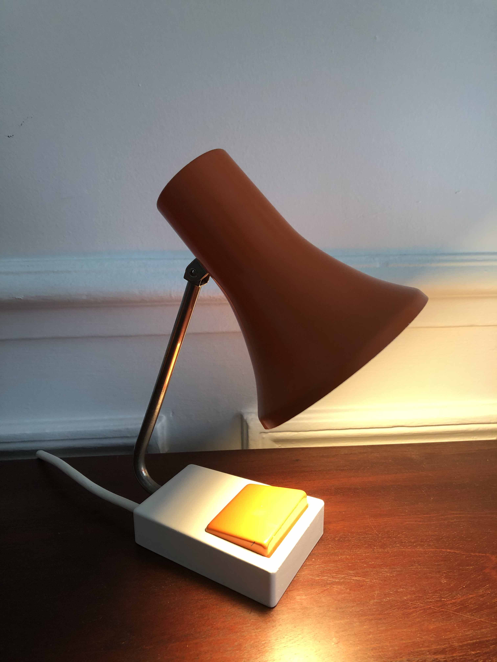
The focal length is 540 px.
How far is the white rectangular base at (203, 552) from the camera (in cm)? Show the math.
Edges: (155, 491), (304, 562)
Physical size ~ 12.3 cm
Size in pixels = sqrt((304 - 155)**2 + (562 - 491)**2) = 165 px
Distance = focal length * physical size / size in pixels = 540 * 12.3 / 165 = 40.3 cm
